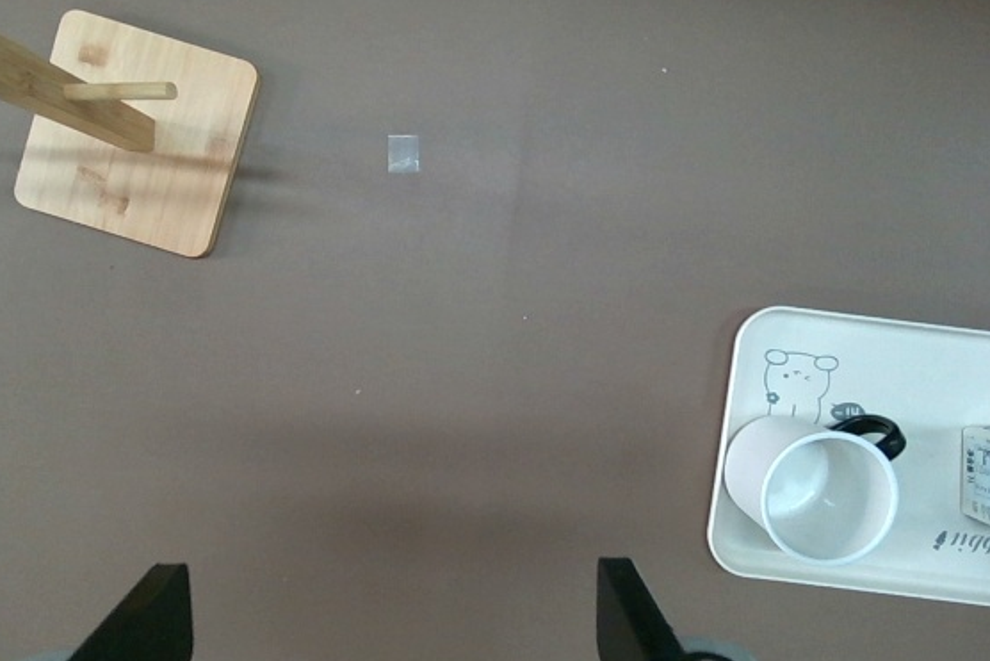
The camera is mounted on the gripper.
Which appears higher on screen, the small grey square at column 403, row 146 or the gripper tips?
the small grey square at column 403, row 146
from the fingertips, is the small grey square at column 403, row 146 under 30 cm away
no
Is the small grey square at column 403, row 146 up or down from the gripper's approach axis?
up
